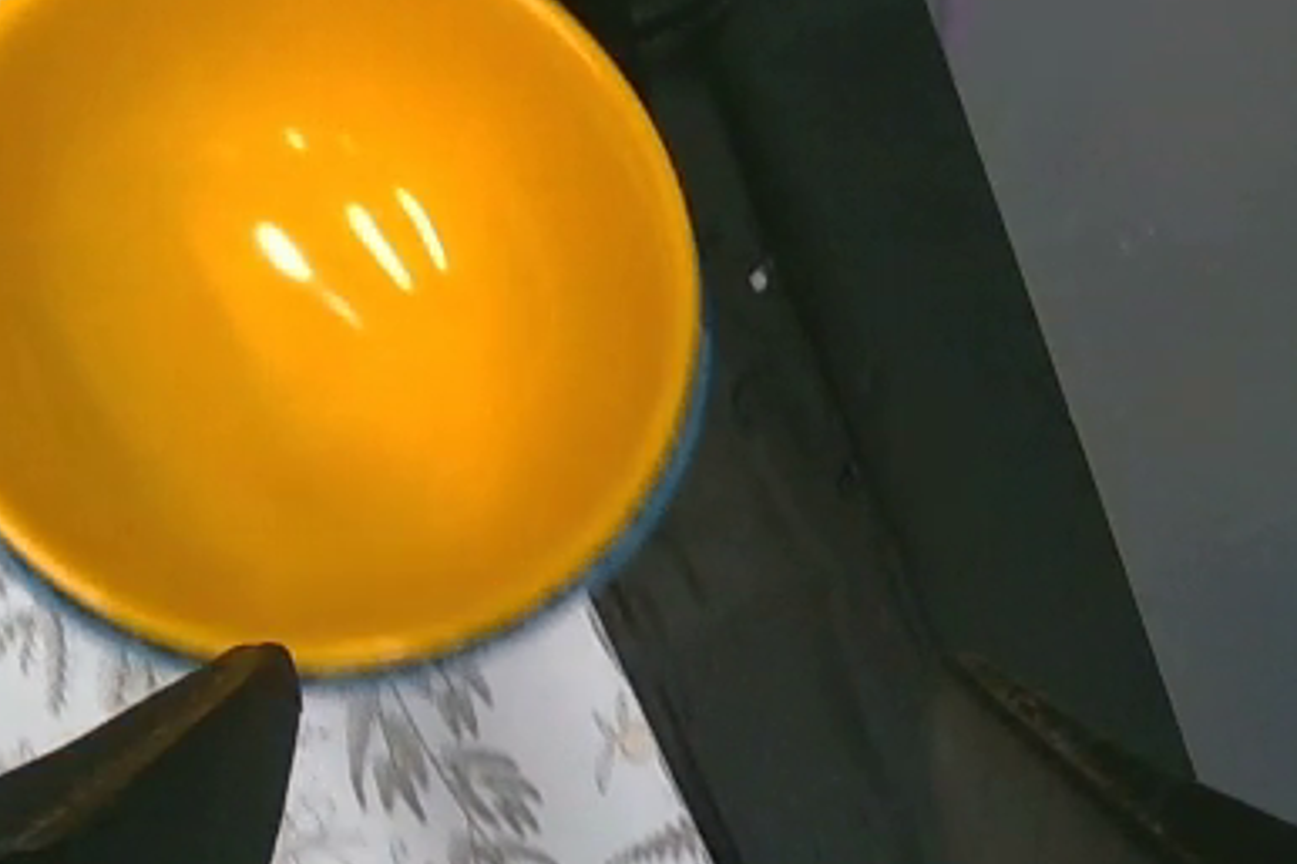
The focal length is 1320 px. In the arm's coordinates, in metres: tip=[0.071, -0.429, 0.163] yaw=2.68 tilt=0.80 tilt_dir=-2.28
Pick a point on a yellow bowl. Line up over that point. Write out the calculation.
Yellow bowl: at (290, 260)
Going straight down, the gripper lands at: (542, 620)
Offset right in the image ≈ -0.033 m
Offset up in the image ≈ 0.053 m
Image right, in the arm's axes = (cos(yaw), sin(yaw)) = (cos(2.68), sin(2.68)) = (-0.895, 0.445)
Image up, in the arm's axes = (-sin(yaw), cos(yaw)) = (-0.445, -0.895)
Move = offset right * image right + offset up * image up = -0.033 * (-0.895, 0.445) + 0.053 * (-0.445, -0.895) = (0.006, -0.062) m
Goal = tip + move = (0.071, -0.429) + (0.006, -0.062) = (0.077, -0.491) m
Length of the move = sqrt(0.006^2 + (-0.062)^2) = 0.062 m
Lined up before the move (within 0.02 m)? 0.062 >= 0.02, so no
